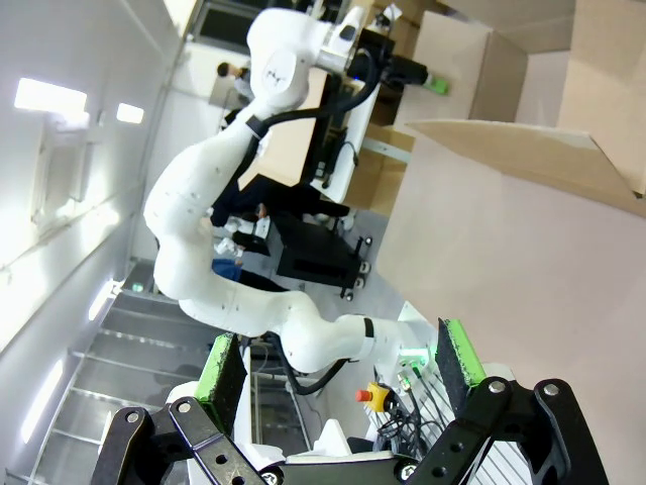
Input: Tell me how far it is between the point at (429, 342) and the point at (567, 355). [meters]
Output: 0.498 meters
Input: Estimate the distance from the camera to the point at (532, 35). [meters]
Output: 0.474 meters
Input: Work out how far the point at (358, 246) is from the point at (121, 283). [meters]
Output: 3.318 meters
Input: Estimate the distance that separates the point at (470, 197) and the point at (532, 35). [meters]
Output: 0.341 meters
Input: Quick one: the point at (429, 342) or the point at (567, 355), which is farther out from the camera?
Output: the point at (429, 342)
